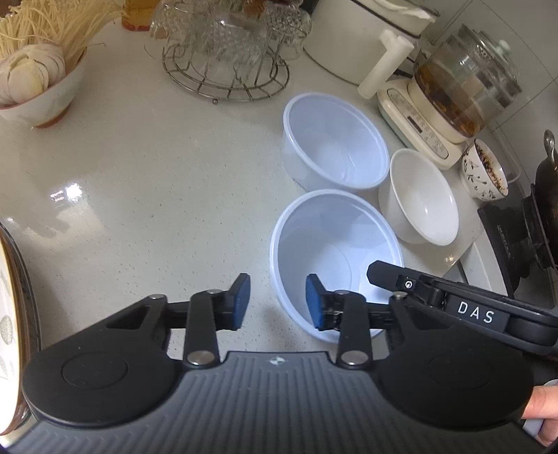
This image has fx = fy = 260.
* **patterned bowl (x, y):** x=484, y=175
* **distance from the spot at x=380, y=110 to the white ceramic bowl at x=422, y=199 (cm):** 15
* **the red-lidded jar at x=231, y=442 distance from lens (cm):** not in the image
